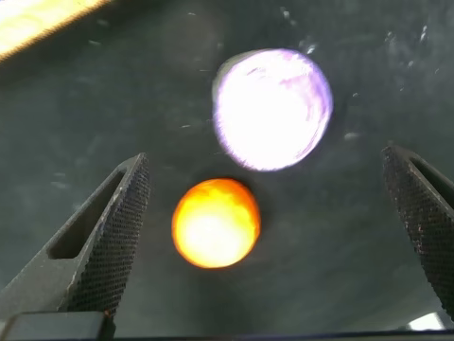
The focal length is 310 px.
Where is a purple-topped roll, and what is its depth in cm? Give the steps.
Pixel: (272, 99)
Opposite edges: (271, 49), (275, 169)
Size in pixels = sqrt((275 - 271)^2 + (169 - 49)^2) = 120 px
Physical size ≈ 6.4 cm
Depth = focal length * physical size / size in pixels = 310 * 6.4 / 120 = 16.5 cm
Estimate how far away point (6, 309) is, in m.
0.06
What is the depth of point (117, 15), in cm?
23.6
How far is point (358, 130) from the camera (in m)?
0.29
